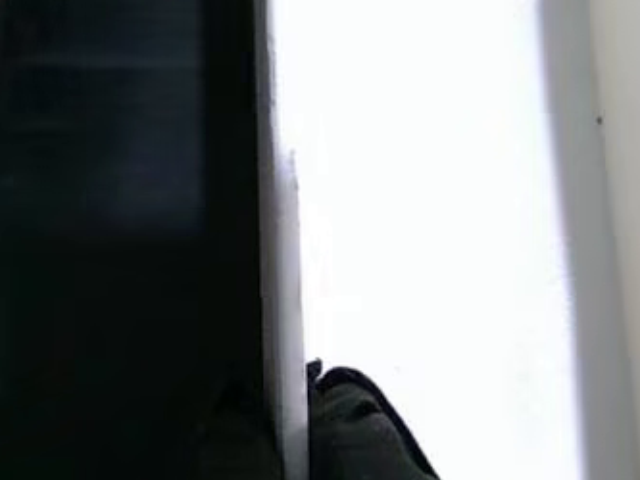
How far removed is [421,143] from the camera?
186mm

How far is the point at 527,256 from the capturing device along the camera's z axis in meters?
0.182

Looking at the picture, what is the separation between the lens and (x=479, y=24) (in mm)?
201

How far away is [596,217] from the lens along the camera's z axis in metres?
0.189

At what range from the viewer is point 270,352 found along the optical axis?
0.079m

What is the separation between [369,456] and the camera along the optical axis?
2.88 inches

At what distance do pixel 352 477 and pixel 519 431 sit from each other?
0.106 metres

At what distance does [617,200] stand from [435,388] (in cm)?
6.3

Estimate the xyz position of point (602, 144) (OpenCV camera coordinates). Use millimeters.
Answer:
(66, -22, 197)

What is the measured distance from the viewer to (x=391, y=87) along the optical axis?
0.622 feet

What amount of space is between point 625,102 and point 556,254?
0.039 m

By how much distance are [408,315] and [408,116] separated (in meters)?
0.048

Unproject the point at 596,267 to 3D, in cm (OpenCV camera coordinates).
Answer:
(6.1, 0.7, 18.5)

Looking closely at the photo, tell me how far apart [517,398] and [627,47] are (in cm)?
8.6

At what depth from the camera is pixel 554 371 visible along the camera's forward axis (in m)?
0.173

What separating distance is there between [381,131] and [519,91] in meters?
0.037

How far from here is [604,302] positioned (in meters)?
0.182

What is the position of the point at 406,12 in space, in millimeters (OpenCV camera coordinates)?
(20, -54, 197)
